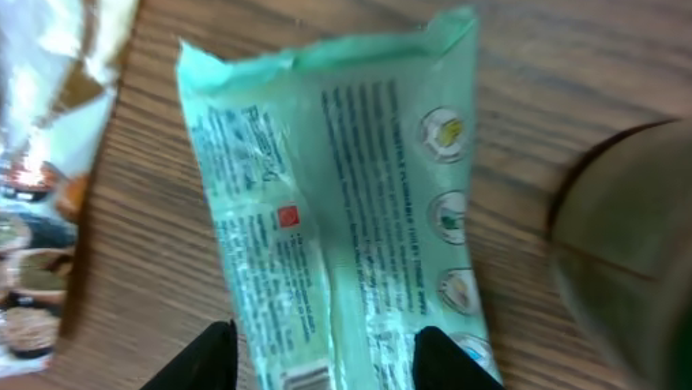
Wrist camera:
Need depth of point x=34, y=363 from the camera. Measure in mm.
140 millimeters.
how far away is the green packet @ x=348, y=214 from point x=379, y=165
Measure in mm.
15 millimeters.
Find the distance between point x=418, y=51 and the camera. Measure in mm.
103 millimeters.
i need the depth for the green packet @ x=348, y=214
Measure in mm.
112 millimeters.
